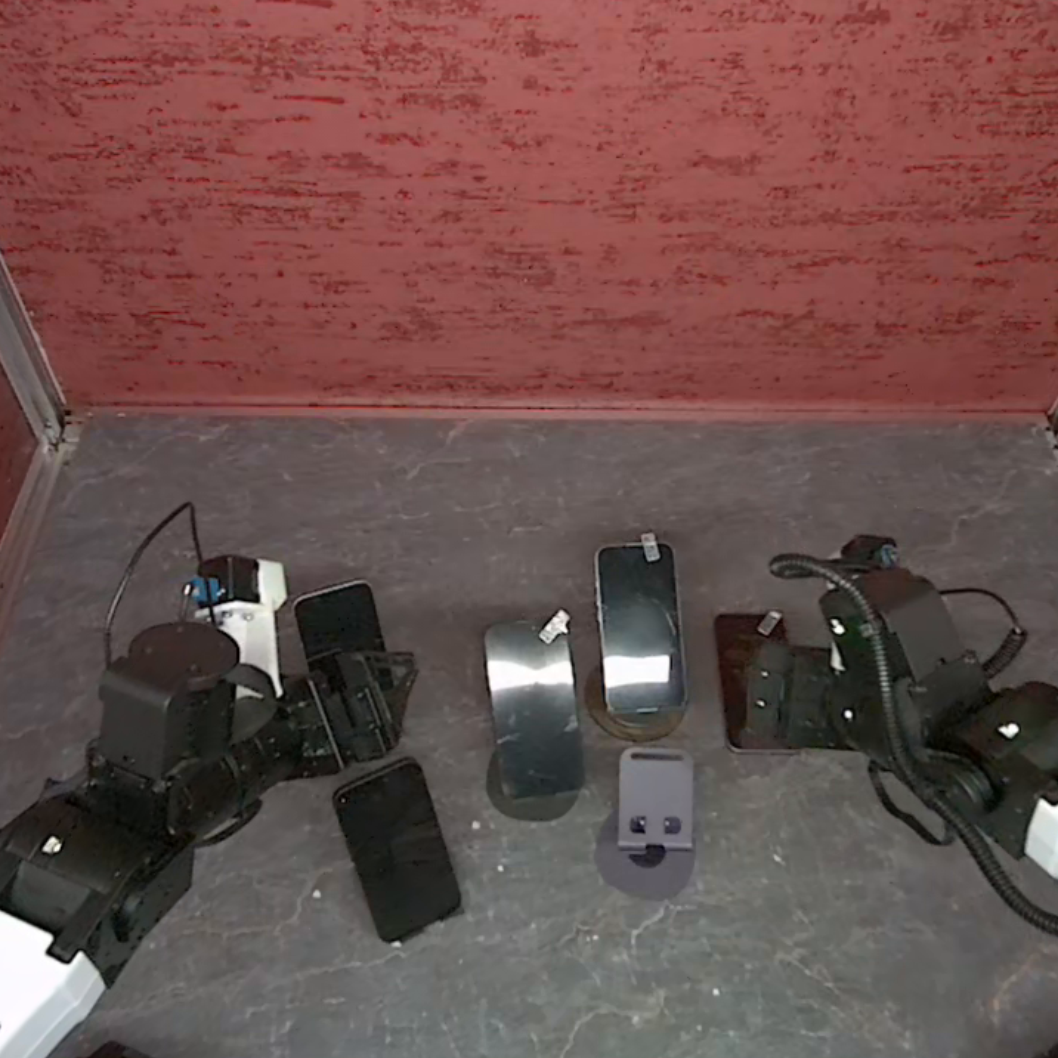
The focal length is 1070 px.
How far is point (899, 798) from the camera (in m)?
0.951
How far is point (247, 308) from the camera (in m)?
1.152
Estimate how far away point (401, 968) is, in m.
0.847
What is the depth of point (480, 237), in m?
1.071
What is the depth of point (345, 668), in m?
0.665
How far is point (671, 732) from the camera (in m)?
0.982
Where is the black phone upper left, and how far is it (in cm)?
(328, 622), 91.2 cm
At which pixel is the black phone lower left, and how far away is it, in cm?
(395, 813), 81.7 cm
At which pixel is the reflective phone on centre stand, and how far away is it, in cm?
(537, 770), 88.5 cm
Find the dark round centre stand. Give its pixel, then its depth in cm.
(538, 809), 92.4 cm
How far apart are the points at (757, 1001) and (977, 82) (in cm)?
80.4
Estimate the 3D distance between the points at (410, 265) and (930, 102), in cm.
51.4
